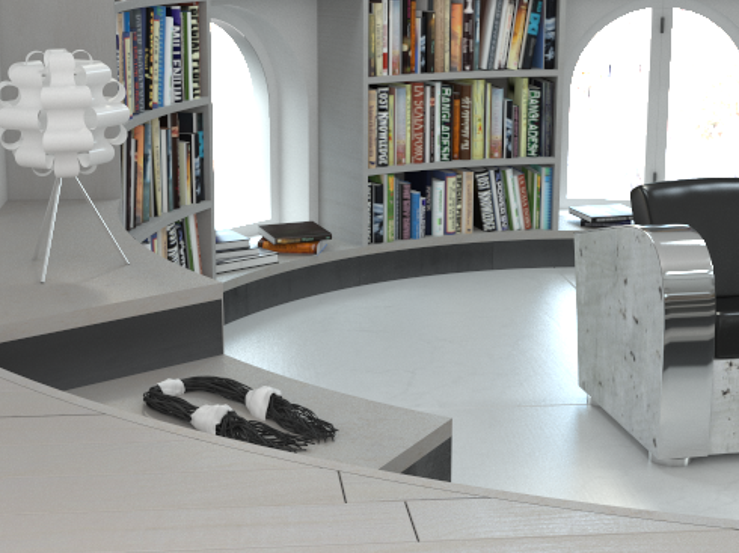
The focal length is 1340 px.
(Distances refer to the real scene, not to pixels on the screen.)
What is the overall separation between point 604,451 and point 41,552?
98.4 inches

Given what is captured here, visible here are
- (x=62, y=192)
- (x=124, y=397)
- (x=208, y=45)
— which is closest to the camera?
(x=124, y=397)

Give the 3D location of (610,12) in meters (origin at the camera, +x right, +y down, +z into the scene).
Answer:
(1.13, -1.25, 6.33)

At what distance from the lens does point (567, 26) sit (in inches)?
245

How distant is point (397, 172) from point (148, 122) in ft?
5.78

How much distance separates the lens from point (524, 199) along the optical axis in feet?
19.9

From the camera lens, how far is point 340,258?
5709 mm

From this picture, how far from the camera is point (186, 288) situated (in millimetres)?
3028

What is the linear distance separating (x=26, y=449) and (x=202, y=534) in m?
0.43

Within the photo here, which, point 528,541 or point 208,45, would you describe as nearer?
point 528,541

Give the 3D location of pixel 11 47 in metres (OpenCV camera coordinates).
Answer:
(-1.07, -0.69, 3.94)

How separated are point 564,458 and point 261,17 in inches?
102

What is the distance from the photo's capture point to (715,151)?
3181 centimetres

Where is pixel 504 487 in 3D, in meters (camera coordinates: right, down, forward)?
(0.37, 0.58, 3.70)

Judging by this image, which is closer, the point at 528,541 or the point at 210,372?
the point at 528,541

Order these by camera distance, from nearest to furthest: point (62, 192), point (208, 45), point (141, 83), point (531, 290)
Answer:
point (62, 192) → point (141, 83) → point (208, 45) → point (531, 290)

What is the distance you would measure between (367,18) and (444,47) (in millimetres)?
442

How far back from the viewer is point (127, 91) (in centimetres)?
427

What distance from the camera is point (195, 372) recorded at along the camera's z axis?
2988 mm

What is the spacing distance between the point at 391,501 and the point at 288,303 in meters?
3.65

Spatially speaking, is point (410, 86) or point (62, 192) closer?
point (62, 192)

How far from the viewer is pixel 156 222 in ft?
15.2

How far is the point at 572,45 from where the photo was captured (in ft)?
20.5
